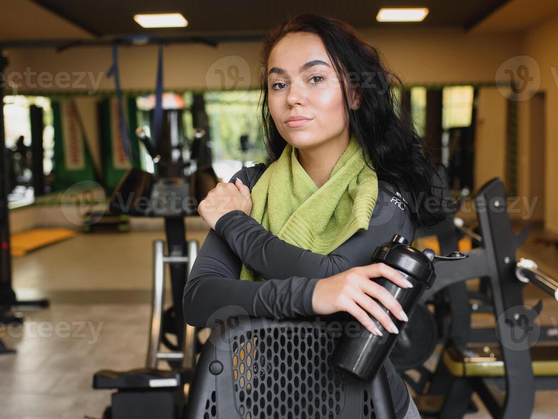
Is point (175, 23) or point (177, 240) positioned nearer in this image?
point (177, 240)

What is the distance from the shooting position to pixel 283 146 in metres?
1.31

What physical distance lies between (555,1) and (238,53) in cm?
484

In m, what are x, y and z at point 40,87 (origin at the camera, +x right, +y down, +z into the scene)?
(-4.08, -2.08, 11.23)

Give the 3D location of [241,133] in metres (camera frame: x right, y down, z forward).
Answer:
(-0.66, -1.33, 11.59)

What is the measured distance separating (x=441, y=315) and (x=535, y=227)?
24.0 feet

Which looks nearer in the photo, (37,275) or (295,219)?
(295,219)

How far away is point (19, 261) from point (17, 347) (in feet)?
12.6

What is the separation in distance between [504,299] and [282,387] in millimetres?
1496

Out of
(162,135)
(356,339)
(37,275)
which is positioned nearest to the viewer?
(356,339)

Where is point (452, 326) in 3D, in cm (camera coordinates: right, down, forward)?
(79, 53, 302)

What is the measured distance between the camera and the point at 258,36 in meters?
3.60

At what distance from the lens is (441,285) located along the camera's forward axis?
7.99 feet

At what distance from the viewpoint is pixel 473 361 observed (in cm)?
266

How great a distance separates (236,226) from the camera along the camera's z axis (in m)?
1.09

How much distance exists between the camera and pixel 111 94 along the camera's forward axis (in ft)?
36.9

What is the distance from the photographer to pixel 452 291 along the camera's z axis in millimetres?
3084

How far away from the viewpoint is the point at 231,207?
114cm

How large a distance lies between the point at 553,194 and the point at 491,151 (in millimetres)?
2083

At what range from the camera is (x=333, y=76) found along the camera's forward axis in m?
1.08

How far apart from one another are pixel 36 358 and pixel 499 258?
10.0 feet

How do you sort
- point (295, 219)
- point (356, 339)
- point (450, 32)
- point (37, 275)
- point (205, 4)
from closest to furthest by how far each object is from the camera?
1. point (356, 339)
2. point (295, 219)
3. point (37, 275)
4. point (205, 4)
5. point (450, 32)

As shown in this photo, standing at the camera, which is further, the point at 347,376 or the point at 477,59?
the point at 477,59
